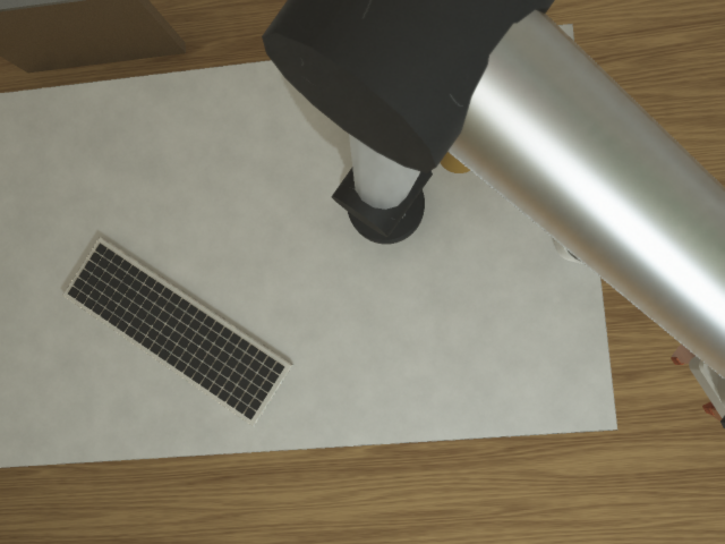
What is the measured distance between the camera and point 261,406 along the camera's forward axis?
0.940 metres

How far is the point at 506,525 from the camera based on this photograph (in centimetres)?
162.2

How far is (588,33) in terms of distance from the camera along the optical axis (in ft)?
5.531

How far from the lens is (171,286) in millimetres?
967

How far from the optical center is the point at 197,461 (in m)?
1.716

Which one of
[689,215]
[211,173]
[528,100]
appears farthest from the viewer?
[211,173]

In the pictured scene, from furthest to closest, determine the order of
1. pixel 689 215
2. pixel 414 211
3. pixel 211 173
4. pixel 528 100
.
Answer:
pixel 211 173 > pixel 414 211 > pixel 689 215 > pixel 528 100

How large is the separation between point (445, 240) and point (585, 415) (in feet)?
1.251

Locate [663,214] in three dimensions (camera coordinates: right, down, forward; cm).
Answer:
(14.9, -2.8, 26.3)

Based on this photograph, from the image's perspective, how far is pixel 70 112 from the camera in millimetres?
1018

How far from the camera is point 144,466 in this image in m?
1.730

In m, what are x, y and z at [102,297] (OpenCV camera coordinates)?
(-0.478, 0.047, 0.974)

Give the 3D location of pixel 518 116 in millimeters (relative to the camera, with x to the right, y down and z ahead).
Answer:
(72, -72, 245)

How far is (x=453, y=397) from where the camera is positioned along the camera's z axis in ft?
3.039

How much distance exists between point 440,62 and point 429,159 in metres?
0.046

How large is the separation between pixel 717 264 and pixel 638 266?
3.8 centimetres

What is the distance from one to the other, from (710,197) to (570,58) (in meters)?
0.105

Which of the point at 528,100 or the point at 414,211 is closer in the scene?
the point at 528,100

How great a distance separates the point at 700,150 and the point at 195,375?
1.610 m

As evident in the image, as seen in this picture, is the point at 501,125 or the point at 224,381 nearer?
the point at 501,125

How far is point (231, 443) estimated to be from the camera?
3.133ft

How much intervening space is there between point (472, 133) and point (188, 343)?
2.681 ft
